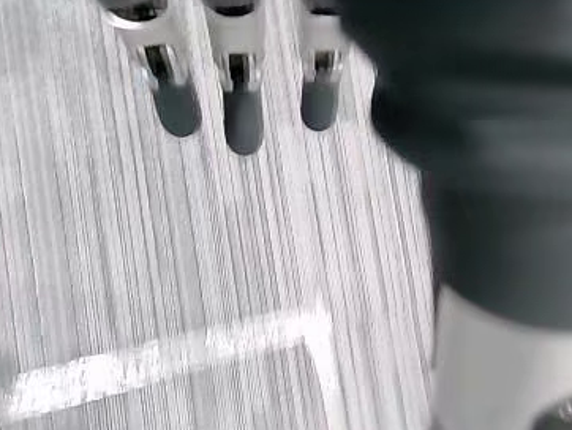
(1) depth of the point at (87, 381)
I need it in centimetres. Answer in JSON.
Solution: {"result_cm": 46.4}
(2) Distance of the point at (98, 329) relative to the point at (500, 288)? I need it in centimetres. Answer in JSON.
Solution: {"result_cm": 47.7}
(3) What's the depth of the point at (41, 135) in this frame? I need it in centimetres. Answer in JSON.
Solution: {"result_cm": 46.2}
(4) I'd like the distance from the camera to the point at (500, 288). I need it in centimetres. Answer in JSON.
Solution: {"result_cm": 6.3}
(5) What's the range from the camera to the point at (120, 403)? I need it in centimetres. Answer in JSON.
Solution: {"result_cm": 47.8}
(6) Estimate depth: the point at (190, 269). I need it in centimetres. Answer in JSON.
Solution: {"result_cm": 52.6}
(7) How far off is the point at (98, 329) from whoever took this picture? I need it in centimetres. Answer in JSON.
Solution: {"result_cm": 47.4}
